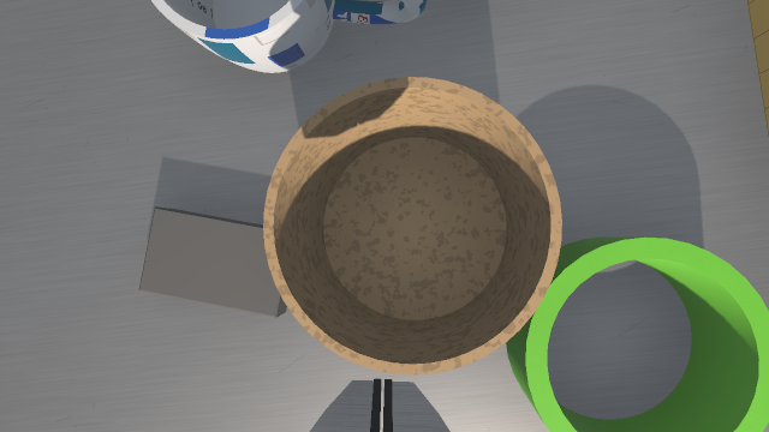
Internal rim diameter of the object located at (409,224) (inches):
3
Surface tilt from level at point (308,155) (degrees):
90
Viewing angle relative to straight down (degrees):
5
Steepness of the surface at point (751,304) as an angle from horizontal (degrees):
0
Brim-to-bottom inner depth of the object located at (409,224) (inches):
3
